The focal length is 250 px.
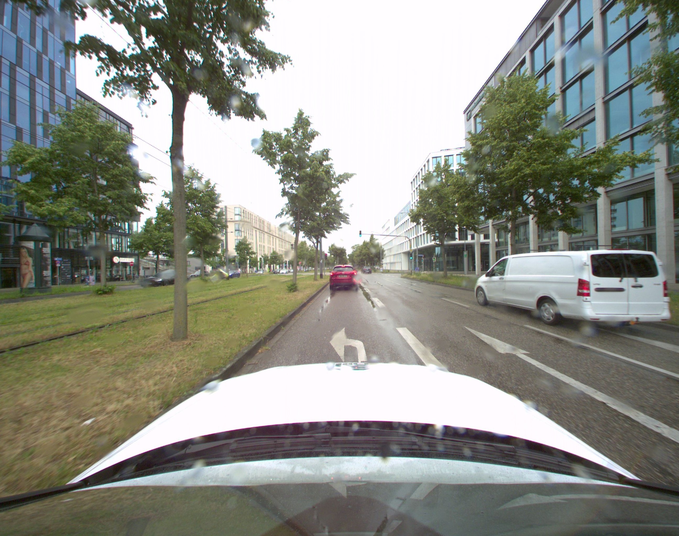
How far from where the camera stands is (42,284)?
762 inches

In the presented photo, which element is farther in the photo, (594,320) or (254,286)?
(254,286)

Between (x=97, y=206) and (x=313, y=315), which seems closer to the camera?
(x=313, y=315)

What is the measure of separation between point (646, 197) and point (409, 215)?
1822cm

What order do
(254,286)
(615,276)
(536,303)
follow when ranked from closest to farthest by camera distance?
(615,276)
(536,303)
(254,286)

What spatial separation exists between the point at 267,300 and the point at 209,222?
61.1 ft

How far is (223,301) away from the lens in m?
10.8

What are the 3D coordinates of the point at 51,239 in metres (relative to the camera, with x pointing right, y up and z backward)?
(-22.89, 2.06, -19.88)

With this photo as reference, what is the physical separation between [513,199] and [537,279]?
385 inches

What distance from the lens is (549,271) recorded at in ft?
21.0

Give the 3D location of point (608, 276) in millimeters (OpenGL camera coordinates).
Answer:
(5193, -192, -4986)

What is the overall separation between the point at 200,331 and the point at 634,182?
2740 centimetres

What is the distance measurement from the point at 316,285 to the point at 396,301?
8.50 m

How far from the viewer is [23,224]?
31214mm

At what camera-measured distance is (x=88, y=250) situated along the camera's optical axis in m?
38.1

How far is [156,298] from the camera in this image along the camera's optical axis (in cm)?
1280

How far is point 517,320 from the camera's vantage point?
672 cm

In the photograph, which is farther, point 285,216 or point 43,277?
point 43,277

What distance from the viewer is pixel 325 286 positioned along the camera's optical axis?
18.8 meters

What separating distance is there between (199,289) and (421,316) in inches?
625

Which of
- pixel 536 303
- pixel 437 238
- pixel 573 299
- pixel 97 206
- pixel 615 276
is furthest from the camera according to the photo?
pixel 437 238

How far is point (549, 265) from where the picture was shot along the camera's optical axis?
253 inches

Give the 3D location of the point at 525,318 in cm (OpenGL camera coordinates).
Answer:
(500, -143, -703)
